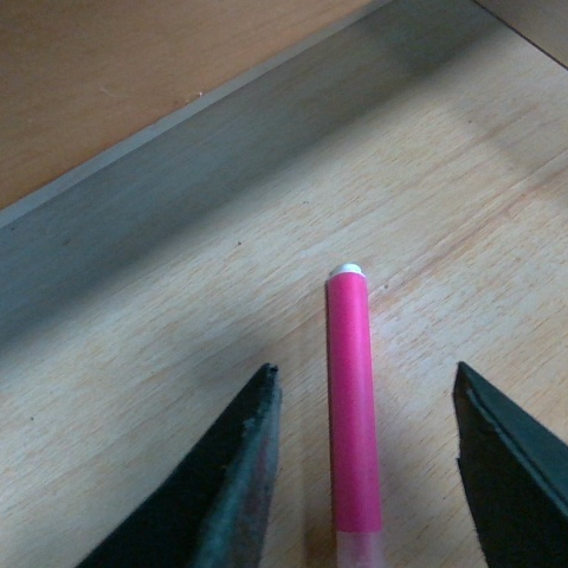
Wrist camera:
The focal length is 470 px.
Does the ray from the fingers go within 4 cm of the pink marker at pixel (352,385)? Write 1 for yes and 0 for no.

0

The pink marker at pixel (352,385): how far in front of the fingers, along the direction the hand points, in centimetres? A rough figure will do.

6 cm.

